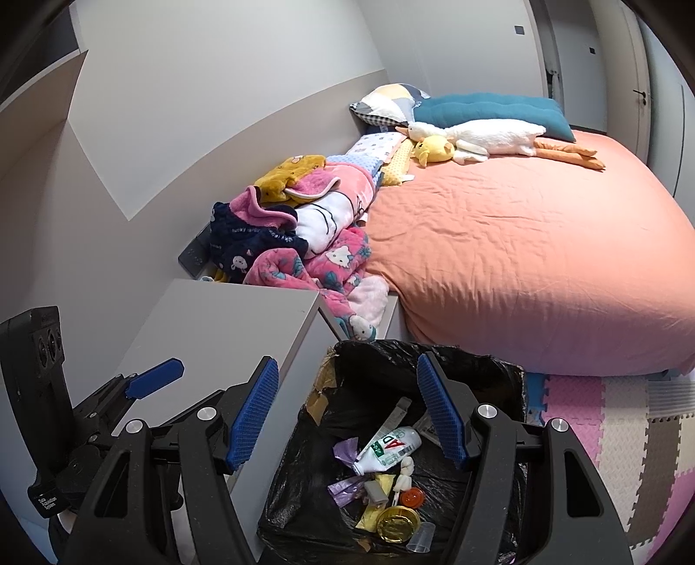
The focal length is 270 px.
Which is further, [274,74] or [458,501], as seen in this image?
[274,74]

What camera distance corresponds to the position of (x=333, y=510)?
0.397m

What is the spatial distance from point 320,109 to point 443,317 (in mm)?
1168

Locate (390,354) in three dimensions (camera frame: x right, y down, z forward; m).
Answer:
(0.070, 0.102, 0.426)

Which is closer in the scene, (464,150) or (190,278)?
(190,278)

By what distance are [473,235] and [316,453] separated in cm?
76.1

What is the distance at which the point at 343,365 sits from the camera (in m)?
0.464

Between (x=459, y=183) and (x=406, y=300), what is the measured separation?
607mm

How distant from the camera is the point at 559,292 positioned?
568 millimetres

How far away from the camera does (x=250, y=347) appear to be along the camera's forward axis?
1.256ft

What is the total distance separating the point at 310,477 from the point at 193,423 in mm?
397

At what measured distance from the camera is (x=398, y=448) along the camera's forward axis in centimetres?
44.1

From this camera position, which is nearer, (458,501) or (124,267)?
(458,501)

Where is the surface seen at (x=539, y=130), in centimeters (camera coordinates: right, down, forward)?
(96.3, -81.8, 88.7)

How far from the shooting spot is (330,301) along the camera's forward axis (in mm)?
606

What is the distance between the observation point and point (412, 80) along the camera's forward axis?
1874 millimetres

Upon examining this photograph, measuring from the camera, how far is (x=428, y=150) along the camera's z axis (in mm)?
1124
